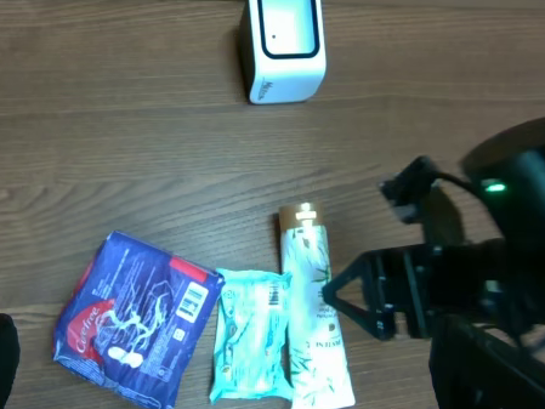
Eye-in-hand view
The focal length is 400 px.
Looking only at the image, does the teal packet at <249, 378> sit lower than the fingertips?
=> Yes.
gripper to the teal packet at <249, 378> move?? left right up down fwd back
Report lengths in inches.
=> Move 1.2in right, 9.8in down and 7.6in forward.
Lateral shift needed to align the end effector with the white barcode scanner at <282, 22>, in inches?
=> Close to 2.9in right.
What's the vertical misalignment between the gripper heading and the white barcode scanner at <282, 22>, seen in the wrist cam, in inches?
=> Target offset 2.1in up.
